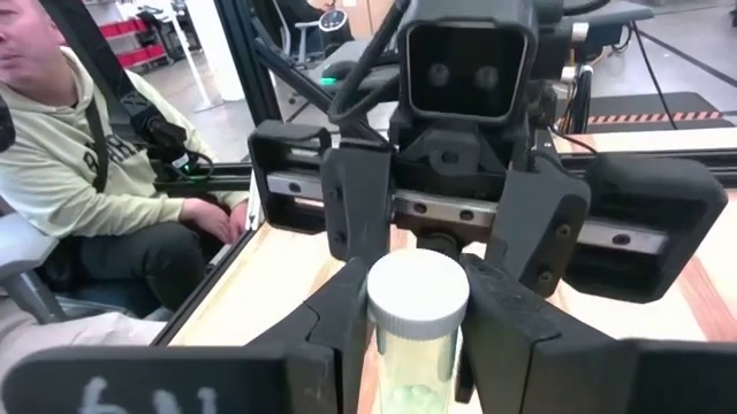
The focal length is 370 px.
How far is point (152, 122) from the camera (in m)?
0.633
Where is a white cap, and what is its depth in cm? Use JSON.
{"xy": [418, 288], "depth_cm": 9.2}
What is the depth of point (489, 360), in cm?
7.9
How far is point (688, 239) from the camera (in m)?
0.136
